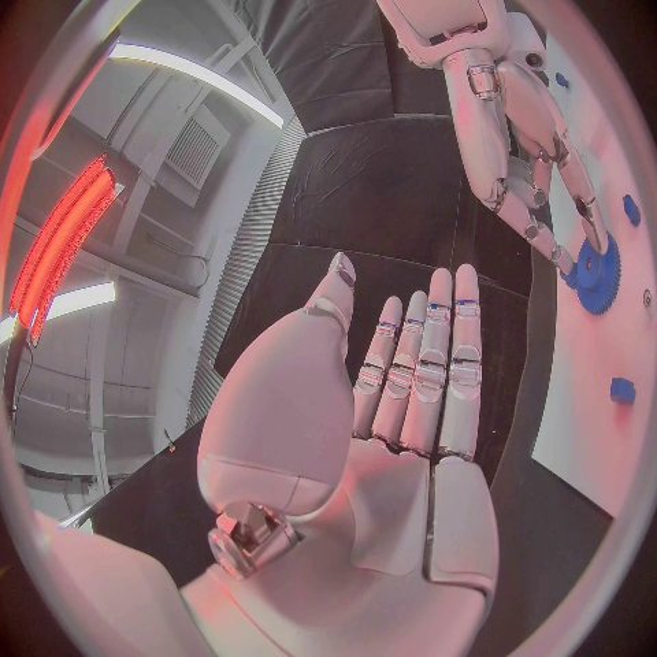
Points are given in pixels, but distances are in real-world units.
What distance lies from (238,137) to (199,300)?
1504 millimetres

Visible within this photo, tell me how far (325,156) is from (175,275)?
64.80 inches

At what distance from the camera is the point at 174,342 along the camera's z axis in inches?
54.77

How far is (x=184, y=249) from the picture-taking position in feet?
4.92

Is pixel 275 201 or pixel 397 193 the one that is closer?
pixel 397 193

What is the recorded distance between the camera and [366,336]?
700 mm

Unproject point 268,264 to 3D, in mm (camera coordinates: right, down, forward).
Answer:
(-365, -306, 1004)

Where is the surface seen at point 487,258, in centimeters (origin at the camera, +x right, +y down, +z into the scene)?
(59.7, -22.4, 53.9)

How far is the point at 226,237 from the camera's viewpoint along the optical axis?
1346mm

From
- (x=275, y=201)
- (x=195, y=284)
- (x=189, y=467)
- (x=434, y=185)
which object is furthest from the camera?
(x=195, y=284)

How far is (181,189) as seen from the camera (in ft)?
4.13

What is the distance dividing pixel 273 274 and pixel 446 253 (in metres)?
0.85

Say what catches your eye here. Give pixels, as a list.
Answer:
- blue gear (597,274)

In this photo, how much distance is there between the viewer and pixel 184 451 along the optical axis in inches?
23.13

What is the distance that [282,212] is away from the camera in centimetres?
105.0

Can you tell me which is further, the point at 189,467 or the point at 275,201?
the point at 275,201

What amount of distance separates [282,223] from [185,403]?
141.9 centimetres

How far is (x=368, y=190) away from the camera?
809mm
